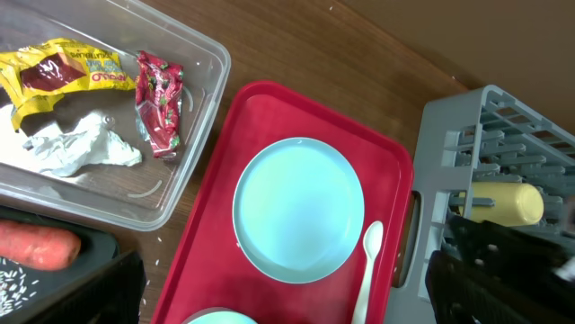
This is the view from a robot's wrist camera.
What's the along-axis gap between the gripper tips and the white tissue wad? 0.198 m
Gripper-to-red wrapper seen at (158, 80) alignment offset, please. left by 0.146 m and up by 0.011 m
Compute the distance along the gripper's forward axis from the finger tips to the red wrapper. 0.262 m
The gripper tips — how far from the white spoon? 0.356 m
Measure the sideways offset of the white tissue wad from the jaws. left by 0.198 m
